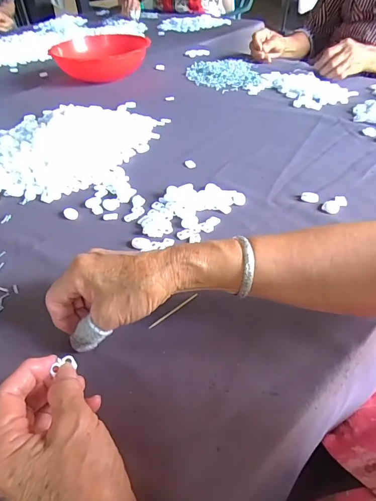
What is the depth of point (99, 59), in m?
0.827
